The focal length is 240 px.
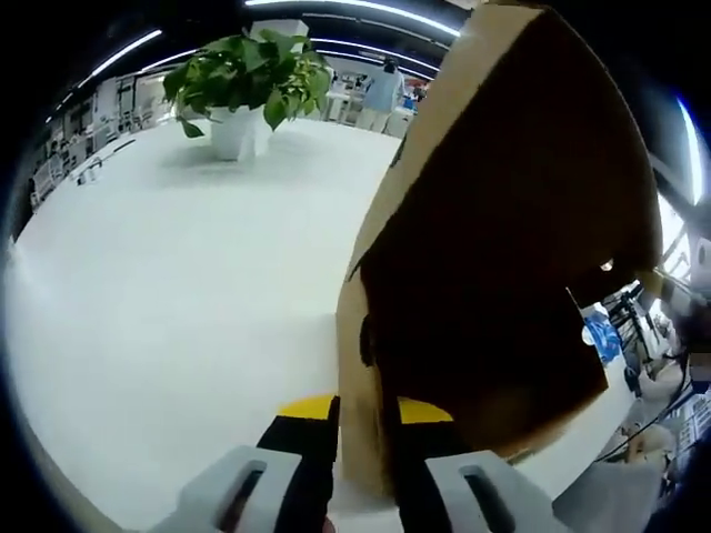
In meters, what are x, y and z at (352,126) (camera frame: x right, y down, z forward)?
(-0.147, -1.914, 2.278)

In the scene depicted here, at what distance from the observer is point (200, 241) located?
23.2cm

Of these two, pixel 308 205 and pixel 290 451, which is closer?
pixel 290 451

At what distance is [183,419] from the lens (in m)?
0.12

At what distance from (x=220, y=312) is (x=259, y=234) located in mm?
118

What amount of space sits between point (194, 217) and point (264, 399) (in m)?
0.27

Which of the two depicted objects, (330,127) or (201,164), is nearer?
(201,164)

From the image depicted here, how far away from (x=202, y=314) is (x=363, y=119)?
268.5cm

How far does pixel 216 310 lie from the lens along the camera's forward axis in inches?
7.38

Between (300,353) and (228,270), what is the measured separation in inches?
4.81

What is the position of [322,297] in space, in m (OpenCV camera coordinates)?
(-0.043, 0.009, 0.233)

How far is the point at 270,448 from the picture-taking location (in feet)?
0.20

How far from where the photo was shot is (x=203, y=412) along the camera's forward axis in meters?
0.13

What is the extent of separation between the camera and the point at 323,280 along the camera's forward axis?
0.25m

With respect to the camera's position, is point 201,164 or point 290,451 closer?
point 290,451

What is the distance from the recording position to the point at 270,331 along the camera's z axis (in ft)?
0.63

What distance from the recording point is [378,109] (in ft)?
6.42
